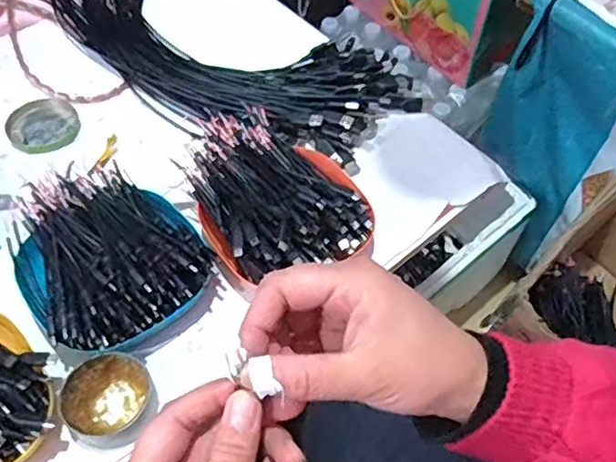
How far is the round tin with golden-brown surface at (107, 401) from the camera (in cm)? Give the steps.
Edge pixels: (57, 401), (156, 401)
Actual size ≈ 7.4 cm
Apparent size = 156 − 57 = 99 px
Focal length ≈ 610 px
Distance from the camera = focal length × actual size ÷ apparent size = 610 × 7.4 ÷ 99 = 45.6 cm
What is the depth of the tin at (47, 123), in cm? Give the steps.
Edge pixels: (4, 126), (81, 126)
Actual size ≈ 7.6 cm
Apparent size = 81 − 4 = 77 px
Distance from the camera = focal length × actual size ÷ apparent size = 610 × 7.6 ÷ 77 = 60.2 cm
